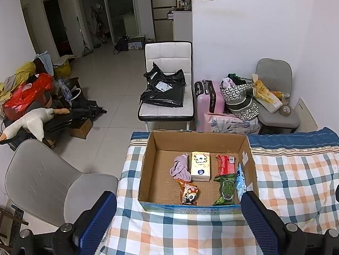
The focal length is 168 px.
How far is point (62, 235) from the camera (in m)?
0.06
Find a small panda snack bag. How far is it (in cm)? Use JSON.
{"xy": [189, 191], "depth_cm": 49.2}
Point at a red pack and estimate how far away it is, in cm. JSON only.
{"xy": [226, 164], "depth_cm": 57.2}
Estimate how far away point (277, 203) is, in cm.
49.4
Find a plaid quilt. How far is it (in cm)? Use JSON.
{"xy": [184, 253], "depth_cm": 41.5}
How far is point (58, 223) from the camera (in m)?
0.71
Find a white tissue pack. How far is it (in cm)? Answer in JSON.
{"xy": [200, 166], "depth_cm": 55.7}
